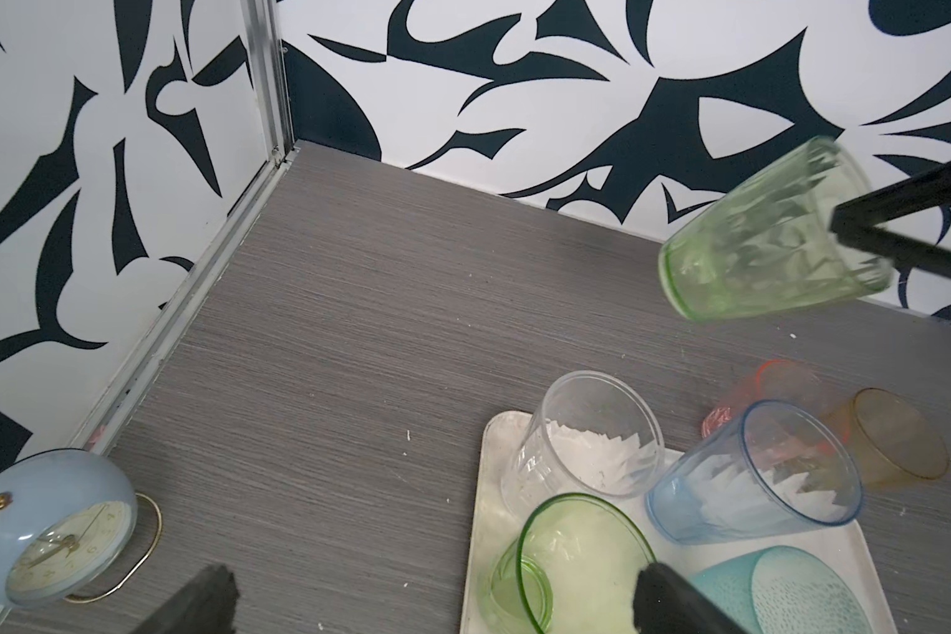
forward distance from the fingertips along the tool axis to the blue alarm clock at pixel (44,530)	11.2 cm
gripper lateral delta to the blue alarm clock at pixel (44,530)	left: 22.5 cm
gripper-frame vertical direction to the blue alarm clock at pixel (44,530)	down
